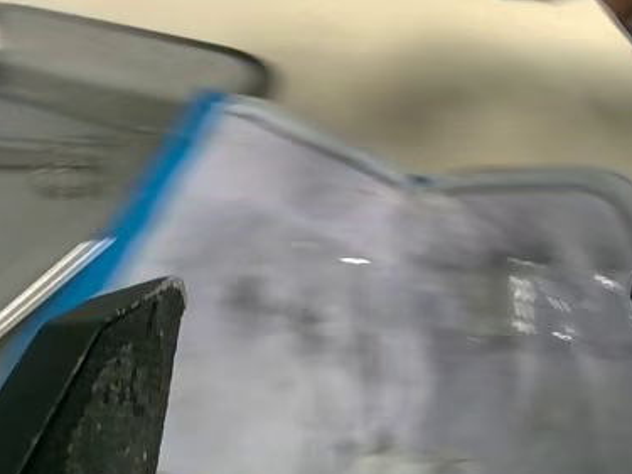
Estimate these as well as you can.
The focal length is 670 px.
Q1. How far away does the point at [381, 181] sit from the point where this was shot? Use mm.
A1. 245

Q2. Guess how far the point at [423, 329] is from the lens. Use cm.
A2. 18.9

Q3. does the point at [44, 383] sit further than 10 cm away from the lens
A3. No

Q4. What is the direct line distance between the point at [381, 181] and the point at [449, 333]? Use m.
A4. 0.075

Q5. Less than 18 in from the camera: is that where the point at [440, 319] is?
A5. Yes

